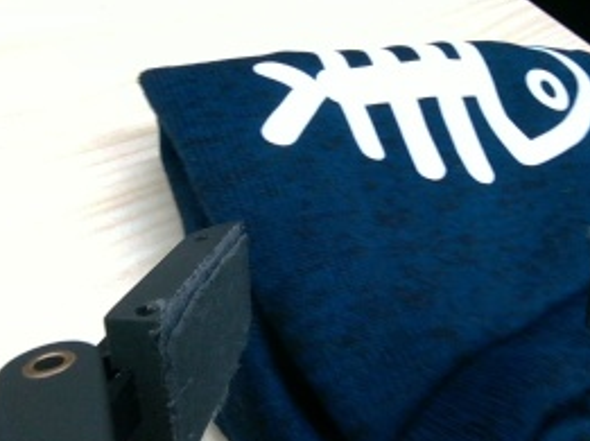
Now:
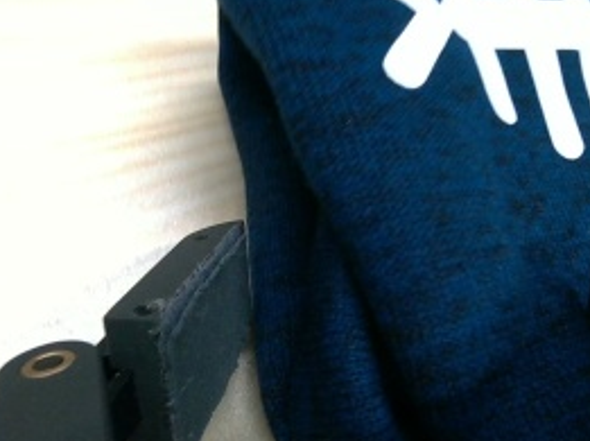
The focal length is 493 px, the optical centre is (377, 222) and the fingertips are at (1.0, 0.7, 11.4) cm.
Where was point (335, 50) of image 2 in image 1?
[224, 127]
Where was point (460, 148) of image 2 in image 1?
[323, 183]
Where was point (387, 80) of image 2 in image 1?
[265, 142]
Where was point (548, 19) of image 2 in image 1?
[409, 76]
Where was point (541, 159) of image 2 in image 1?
[406, 182]
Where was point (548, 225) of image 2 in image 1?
[413, 228]
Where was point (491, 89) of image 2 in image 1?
[360, 136]
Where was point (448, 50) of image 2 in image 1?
[320, 113]
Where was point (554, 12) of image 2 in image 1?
[415, 70]
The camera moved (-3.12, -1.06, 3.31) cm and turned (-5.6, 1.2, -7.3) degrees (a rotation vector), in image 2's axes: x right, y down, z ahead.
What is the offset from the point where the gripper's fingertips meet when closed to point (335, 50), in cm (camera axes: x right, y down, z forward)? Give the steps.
Same point in image 1: (224, 127)
Lens distortion: small
Corrected for the turn = (224, 127) rotated by (5.6, -1.2, 7.3) degrees = (225, 55)
Disparity in x = 225 - 335 = -110 px
Pixels from centre = 225 - 377 = -152 px
Depth = (focal length * move right - pixels from centre * move ahead) / disparity = (493 * (-3.12) - (-152) * 3.31) / (-110) = (-1538.16 - (-503.12)) / (-110) = -1035.04 / (-110) = 9.4 cm
Right of the camera = (x - centre x) * depth / focal length = (335 - 377) * 9.4 / 493 = -0.8 cm
Down from the camera = (y - centre y) * depth / focal length = (50 - 222) * 9.4 / 493 = -3.3 cm
From the fingertips = (right, down, depth) - fingertips = (-0.8, -3.3, 9.4) - (1.0, 0.7, 11.4) = (-1.8, -4.0, -2.0) cm
Is that point where the fingertips would close? no
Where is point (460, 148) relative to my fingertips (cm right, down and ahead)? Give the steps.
Same point in image 1: (323, 183)
Lens distortion: small
Corrected for the turn = (323, 183) rotated by (5.6, -1.2, 7.3) degrees = (320, 127)
Disparity in x = 320 - 460 = -140 px
Pixels from centre = 320 - 377 = -57 px
Depth = (focal length * move right - pixels from centre * move ahead) / disparity = (493 * (-3.12) - (-57) * 3.31) / (-140) = (-1538.16 - (-188.67)) / (-140) = -1349.49 / (-140) = 9.6 cm
Right of the camera = (x - centre x) * depth / focal length = (460 - 377) * 9.6 / 493 = 1.6 cm
Down from the camera = (y - centre y) * depth / focal length = (148 - 222) * 9.6 / 493 = -1.4 cm
From the fingertips = (right, down, depth) - fingertips = (1.6, -1.4, 9.6) - (1.0, 0.7, 11.4) = (0.6, -2.1, -1.8) cm
Is that point where the fingertips would close? no
